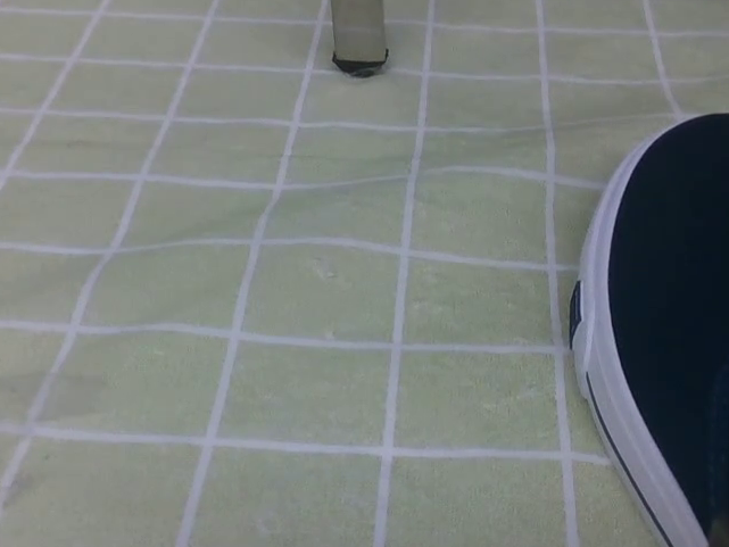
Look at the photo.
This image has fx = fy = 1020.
camera to point (704, 69) longer than camera to point (412, 324)? Yes or no? -> yes
At what distance from the camera does point (15, 132) appear? [metres] -> about 0.393 m
Estimate depth: point (91, 97). [metres] -> about 0.410 m
Check whether the distance from the camera to point (47, 5) exceeds 1 m. Yes or no? -> no
need distance point (704, 69) to point (412, 324)
[metres] -> about 0.192 m
